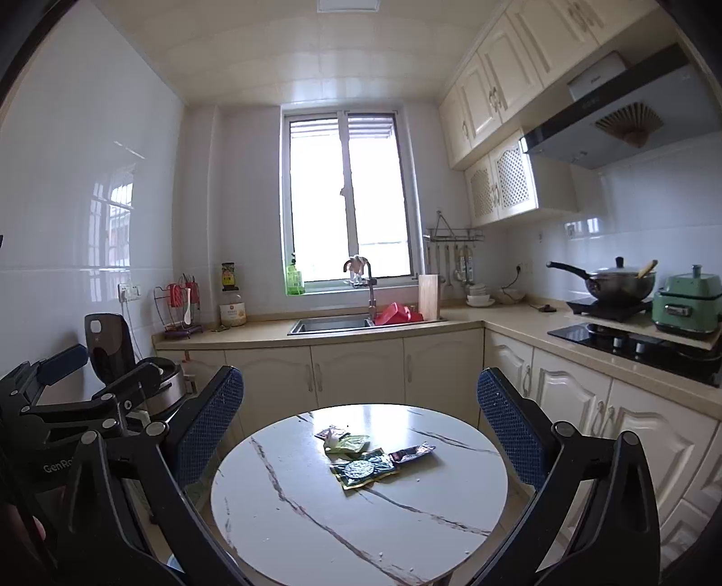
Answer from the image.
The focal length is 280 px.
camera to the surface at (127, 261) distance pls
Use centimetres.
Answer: Somewhere near 102.3 cm.
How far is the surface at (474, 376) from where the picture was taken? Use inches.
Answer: About 52.4 in.
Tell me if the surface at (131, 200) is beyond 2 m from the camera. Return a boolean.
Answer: False
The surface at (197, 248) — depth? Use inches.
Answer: Maybe 61.1 in.
